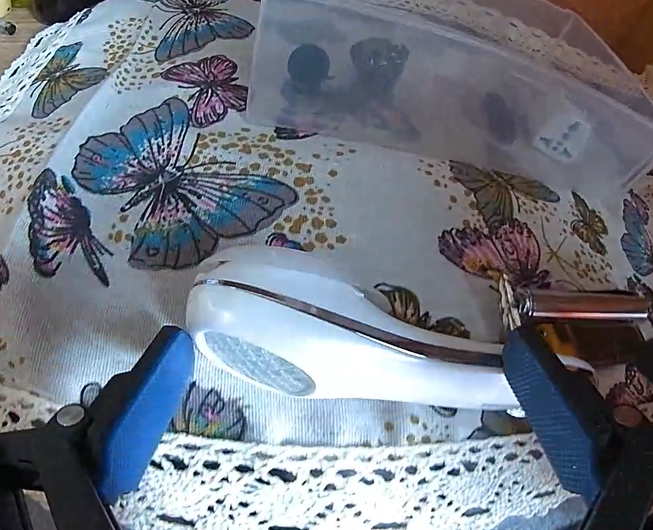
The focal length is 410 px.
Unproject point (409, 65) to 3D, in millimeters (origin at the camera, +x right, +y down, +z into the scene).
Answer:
(35, -84, 154)

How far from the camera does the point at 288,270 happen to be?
4.36 inches

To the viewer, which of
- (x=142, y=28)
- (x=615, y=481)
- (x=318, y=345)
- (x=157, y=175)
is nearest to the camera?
(x=615, y=481)

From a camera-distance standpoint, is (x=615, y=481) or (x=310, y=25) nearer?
(x=615, y=481)

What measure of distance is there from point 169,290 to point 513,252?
15.7 centimetres

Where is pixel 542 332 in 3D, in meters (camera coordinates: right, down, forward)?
(0.089, 0.030, 0.152)

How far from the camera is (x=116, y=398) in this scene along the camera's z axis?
0.078 m

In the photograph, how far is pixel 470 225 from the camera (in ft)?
0.619

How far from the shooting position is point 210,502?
10.2cm

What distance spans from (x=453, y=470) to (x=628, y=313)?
0.423ft

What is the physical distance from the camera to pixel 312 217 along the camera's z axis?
6.56 inches

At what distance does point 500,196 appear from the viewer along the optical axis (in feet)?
0.658

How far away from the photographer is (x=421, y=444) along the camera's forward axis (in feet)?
0.420

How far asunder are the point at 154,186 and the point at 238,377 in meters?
0.085

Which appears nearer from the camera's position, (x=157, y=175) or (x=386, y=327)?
(x=386, y=327)

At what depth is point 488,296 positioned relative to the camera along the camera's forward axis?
0.169 m

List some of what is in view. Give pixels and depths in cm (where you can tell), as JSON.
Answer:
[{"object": "butterfly cloth", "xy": [190, 188], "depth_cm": 15.8}, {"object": "clear bin", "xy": [436, 56]}]

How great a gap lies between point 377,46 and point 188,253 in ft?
0.362
